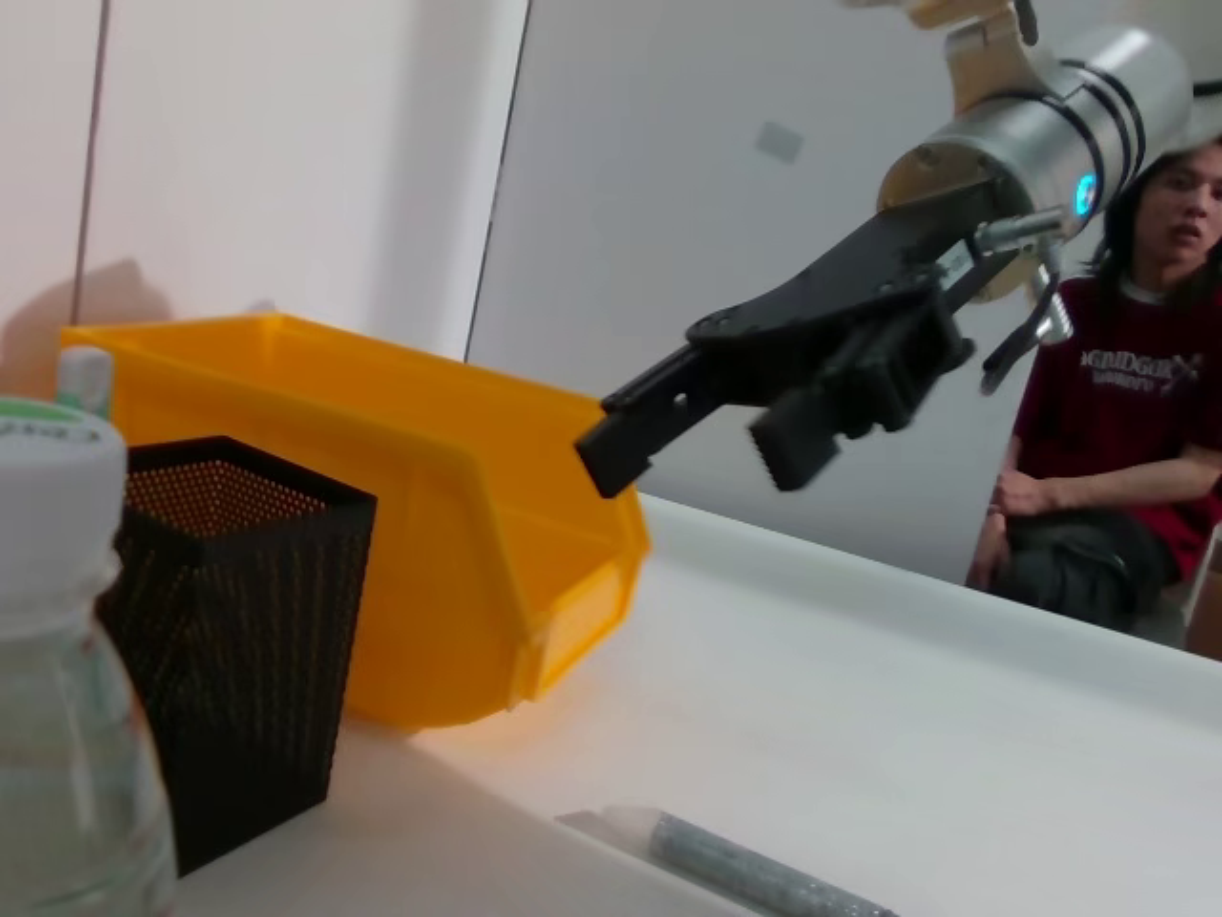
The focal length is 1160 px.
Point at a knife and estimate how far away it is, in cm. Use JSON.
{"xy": [747, 868], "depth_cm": 39.1}
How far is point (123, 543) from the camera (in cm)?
32.0
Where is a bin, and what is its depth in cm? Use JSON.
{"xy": [421, 499], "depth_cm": 41.6}
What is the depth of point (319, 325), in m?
0.569
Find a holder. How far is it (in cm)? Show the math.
Pixel: (230, 650)
Edge pixels: (182, 874), (257, 449)
Span in the image = √((257 − 182)² + (874 − 449)²) = 432 px
Real span ≈ 13.4 cm
Distance = focal length × real span / span in the image = 1160 × 13.4 / 432 = 36.0 cm
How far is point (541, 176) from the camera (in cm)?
84.9
